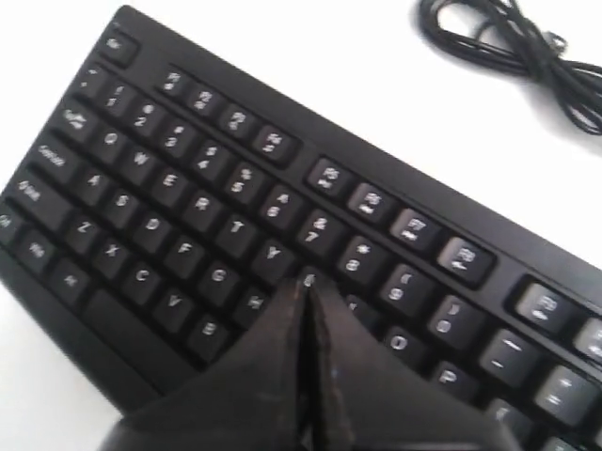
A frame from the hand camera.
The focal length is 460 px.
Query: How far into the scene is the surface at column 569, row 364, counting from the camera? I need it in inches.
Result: 5.7 in.
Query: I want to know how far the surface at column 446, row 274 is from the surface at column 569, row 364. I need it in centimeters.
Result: 4.5 cm.
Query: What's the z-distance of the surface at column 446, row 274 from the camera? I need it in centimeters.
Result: 16.1 cm.
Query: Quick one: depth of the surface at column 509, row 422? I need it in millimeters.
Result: 146 mm.
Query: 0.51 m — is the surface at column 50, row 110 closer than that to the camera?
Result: Yes.
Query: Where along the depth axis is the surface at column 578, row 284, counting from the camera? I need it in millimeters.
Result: 150 mm.
